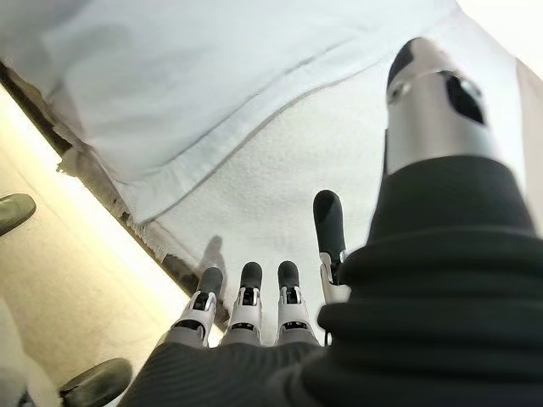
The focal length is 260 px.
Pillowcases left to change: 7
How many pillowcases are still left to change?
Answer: 7 pillowcases
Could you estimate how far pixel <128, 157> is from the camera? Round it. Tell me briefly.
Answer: Close to 14 in.
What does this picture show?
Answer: A robotic hand with black and silver fingers reaches over pale fabric that looks like bedding, with a lit floor off to the left.
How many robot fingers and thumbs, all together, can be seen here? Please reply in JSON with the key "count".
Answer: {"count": 5}
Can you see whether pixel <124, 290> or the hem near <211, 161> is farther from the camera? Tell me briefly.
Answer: Probably pixel <124, 290>.
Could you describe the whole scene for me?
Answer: A black and silver robotic hand extends from the bottom right over a whitish, textured cover, with a smoother white piece of fabric lying across the top. On the left, a bright strip of light runs along the edge of a pale yellowish floor. Two dark, rounded objects that look like the tips of shoes or feet poke in at the left side.
